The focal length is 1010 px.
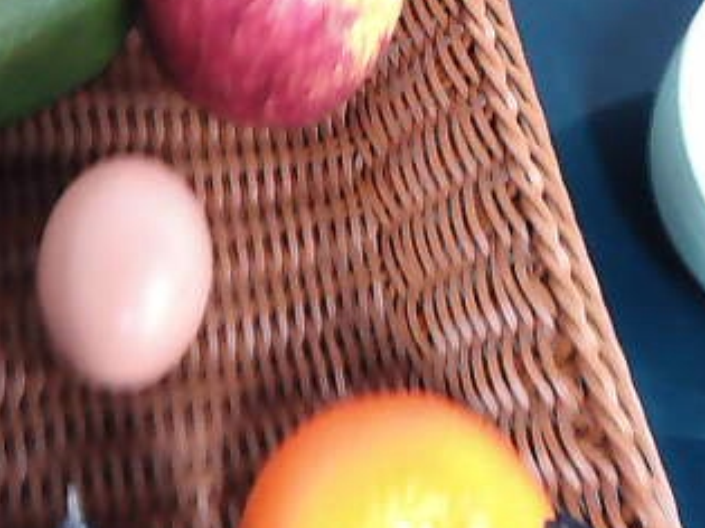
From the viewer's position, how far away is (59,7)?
10.20 inches

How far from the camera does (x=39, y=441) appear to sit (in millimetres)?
267

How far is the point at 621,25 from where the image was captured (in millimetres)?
376

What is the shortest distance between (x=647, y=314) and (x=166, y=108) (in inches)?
6.69

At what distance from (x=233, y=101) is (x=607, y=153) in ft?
0.470

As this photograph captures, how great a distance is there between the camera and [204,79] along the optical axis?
27.7cm

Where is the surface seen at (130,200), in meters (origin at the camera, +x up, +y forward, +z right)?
(0.016, 0.257, -0.056)

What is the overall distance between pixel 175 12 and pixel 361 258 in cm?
9.1

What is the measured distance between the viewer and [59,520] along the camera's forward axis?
26.3 cm

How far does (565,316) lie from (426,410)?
4.7cm

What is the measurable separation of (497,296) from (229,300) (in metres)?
0.077

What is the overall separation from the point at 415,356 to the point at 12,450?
11.6cm

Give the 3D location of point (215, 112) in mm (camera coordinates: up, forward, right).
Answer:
(43, 293, -39)

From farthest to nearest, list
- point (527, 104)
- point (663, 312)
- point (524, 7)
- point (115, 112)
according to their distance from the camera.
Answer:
point (524, 7), point (663, 312), point (115, 112), point (527, 104)

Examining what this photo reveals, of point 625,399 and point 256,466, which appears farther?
point 256,466

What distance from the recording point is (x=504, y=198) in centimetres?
27.7

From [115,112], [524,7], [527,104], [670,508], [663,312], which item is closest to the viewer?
[670,508]

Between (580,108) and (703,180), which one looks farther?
(580,108)

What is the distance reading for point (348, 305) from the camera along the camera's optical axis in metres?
0.303

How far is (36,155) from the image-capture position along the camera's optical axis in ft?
0.961

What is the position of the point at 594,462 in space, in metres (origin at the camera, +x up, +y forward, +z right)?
(-0.050, 0.256, 0.061)

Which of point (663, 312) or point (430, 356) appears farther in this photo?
point (663, 312)

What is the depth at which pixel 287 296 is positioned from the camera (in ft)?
0.983
